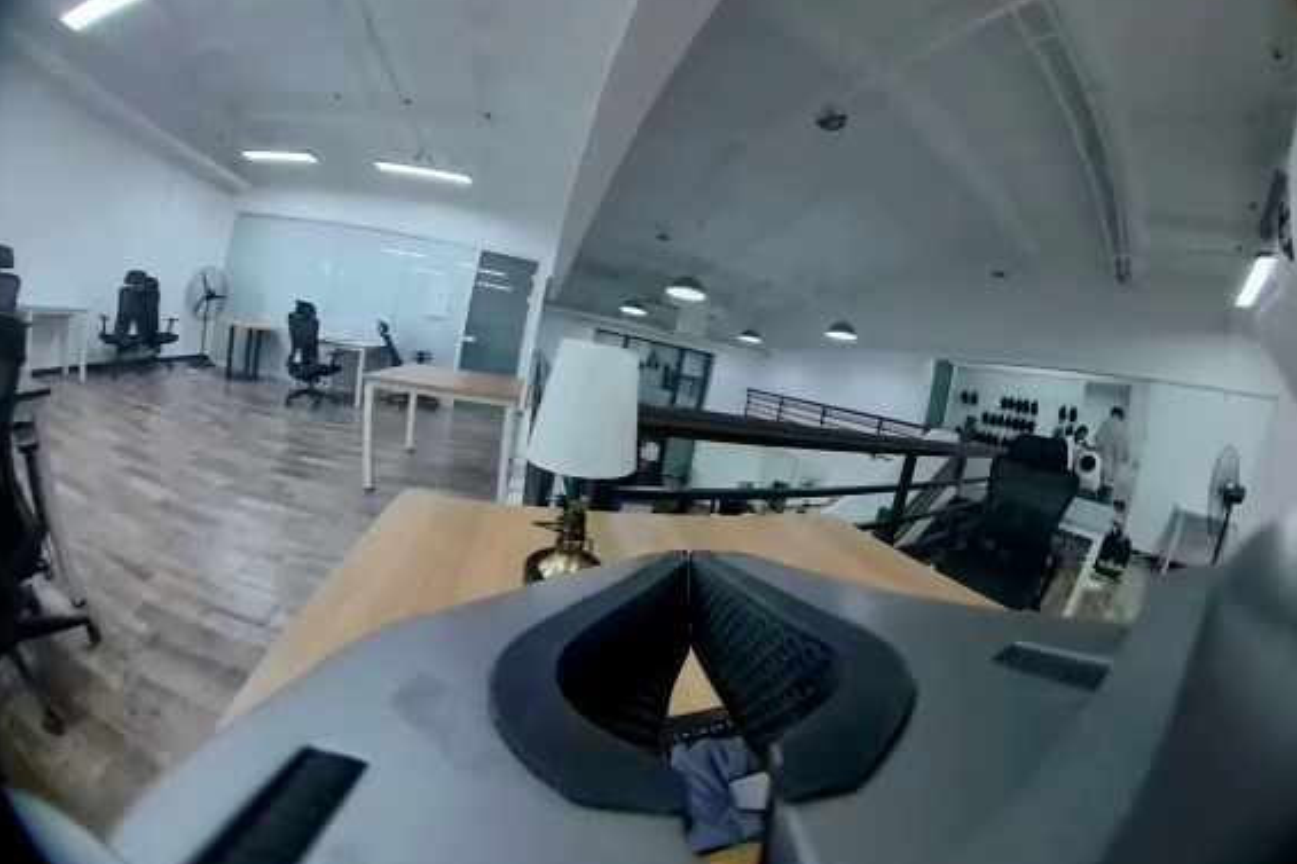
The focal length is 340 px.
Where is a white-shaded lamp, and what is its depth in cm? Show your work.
Position in the image: (585, 436)
Edges: (581, 478), (586, 342)
Size in the image = sqrt((586 - 581)^2 + (478 - 342)^2) = 136 px
Actual size: about 17.1 cm
Distance from the camera = focal length * actual size / size in the image = 340 * 17.1 / 136 = 42.8 cm
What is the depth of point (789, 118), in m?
2.47
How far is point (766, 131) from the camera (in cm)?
271.3
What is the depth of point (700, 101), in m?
2.50
